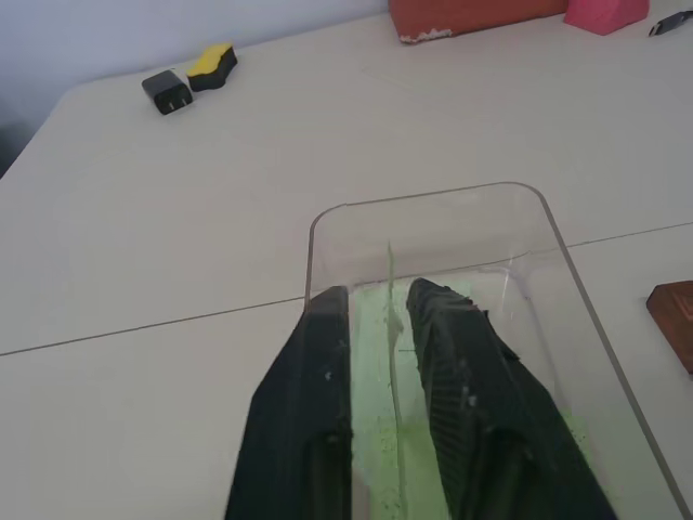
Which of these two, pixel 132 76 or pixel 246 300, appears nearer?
pixel 246 300

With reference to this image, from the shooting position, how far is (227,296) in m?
0.256

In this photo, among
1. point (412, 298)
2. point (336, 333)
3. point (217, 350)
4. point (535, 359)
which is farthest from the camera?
point (217, 350)

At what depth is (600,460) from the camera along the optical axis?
154 mm

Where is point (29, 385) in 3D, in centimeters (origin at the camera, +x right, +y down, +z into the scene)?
(-18.0, 7.0, 24.0)

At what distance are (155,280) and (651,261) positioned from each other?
0.288m

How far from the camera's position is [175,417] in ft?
0.680

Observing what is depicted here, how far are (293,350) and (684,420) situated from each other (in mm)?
168

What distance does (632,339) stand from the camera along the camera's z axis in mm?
184

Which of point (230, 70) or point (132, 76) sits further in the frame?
point (132, 76)

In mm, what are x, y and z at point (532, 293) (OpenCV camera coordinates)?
(94, 15, 213)

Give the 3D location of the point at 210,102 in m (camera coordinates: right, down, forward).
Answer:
(-0.145, -0.174, 0.456)

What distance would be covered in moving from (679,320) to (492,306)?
0.254ft

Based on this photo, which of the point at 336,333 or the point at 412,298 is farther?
the point at 412,298

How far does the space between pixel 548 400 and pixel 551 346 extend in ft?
0.474

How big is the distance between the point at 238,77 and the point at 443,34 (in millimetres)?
232

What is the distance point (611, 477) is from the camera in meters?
0.150

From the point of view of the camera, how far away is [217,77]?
0.461m

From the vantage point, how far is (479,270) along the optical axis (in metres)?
0.230

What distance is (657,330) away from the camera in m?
0.184

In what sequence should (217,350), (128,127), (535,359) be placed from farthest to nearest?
(128,127)
(217,350)
(535,359)

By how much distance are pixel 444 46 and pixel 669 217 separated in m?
0.311

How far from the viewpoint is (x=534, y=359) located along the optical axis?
189 millimetres
